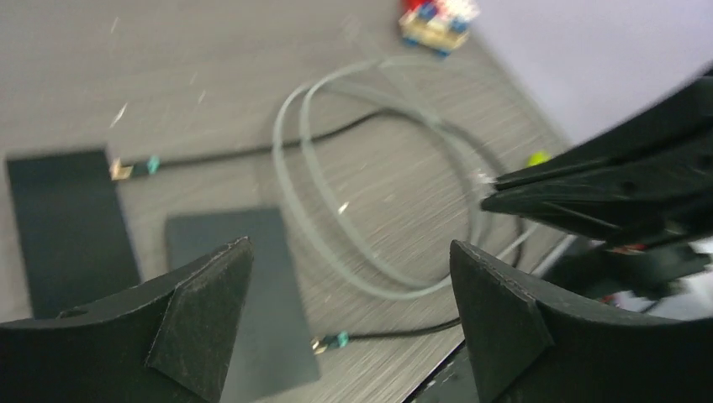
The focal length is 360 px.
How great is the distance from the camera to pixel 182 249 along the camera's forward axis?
29.0cm

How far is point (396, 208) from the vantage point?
0.432 m

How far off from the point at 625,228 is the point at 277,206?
0.265 m

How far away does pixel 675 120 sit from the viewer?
16.2 cm

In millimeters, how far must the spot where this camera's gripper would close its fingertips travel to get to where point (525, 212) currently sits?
138

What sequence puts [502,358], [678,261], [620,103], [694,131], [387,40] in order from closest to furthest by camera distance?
[502,358], [694,131], [678,261], [387,40], [620,103]

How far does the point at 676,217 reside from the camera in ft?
0.587

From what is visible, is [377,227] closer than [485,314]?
No

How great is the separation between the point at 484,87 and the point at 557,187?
49.4 cm

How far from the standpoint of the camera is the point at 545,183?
0.207 m

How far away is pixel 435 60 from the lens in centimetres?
61.5

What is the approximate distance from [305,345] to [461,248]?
20.3cm

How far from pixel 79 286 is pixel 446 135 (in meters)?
0.458

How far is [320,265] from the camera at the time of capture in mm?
359

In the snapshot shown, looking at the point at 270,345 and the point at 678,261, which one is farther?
the point at 678,261

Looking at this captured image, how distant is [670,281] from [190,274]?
466 mm

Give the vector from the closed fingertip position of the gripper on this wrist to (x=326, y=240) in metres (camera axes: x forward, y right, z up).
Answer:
(0.225, -0.028, -0.020)

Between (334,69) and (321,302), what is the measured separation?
321mm

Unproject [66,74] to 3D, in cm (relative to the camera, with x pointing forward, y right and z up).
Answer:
(34.3, -27.6, 12.4)

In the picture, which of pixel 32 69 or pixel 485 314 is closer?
pixel 485 314

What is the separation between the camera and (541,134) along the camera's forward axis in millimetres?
646

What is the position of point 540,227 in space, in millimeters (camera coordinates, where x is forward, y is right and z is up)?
(524, 267, -35)

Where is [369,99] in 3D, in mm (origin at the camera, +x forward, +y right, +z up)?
(501, 19, 144)

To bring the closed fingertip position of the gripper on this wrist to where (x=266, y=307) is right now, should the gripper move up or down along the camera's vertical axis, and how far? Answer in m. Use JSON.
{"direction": "down", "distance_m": 0.067}

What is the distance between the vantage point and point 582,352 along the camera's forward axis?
64 millimetres

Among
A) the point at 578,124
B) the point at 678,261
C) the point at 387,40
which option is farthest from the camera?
the point at 578,124

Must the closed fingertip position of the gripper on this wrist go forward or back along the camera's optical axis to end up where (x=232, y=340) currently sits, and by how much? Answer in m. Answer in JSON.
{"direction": "back", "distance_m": 0.022}
